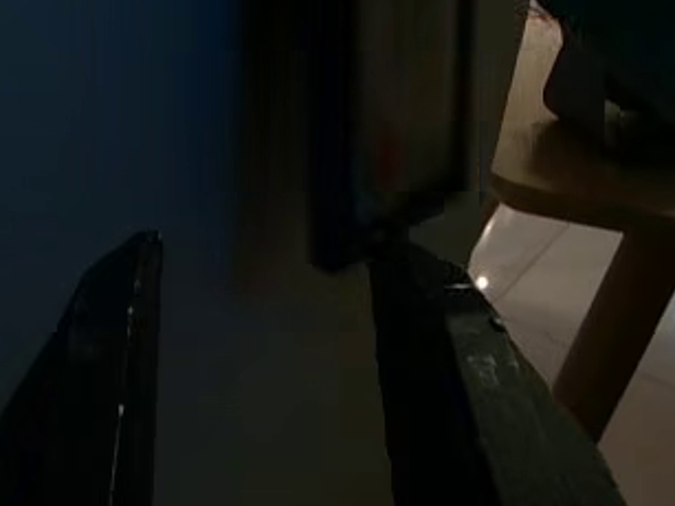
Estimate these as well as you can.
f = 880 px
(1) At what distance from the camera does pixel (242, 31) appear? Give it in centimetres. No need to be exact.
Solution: 20 centimeters
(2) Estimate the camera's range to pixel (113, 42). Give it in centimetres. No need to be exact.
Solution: 16 centimeters
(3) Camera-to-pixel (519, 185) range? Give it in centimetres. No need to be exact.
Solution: 58 centimeters
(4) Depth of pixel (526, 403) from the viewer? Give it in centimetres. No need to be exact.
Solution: 8 centimeters
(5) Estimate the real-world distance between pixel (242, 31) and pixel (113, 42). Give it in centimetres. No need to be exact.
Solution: 5 centimeters
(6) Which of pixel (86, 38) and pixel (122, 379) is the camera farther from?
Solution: pixel (86, 38)
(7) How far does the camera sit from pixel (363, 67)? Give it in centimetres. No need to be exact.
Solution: 21 centimeters
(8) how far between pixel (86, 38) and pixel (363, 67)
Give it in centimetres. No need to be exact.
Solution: 8 centimeters
